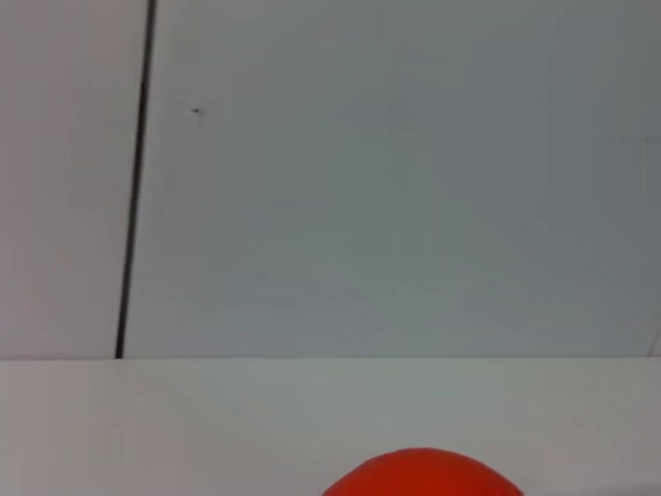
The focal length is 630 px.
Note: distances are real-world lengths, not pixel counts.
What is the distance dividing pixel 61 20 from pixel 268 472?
0.970 ft

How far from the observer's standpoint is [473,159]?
453 mm

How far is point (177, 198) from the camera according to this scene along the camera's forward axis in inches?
16.54

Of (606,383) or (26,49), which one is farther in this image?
(606,383)

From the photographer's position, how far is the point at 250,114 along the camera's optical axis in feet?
1.323

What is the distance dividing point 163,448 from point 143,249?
0.434 feet

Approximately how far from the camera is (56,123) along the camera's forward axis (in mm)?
383

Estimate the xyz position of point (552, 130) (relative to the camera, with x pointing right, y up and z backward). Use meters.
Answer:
(0.164, 0.086, -0.456)

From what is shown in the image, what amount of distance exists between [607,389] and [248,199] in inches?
13.94

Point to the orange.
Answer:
[421,473]

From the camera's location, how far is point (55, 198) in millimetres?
404

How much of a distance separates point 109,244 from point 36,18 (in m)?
0.146

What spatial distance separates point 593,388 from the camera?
0.546 meters

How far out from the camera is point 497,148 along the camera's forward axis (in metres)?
0.453

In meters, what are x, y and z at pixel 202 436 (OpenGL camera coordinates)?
(-0.080, -0.124, -0.420)

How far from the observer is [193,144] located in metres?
0.405
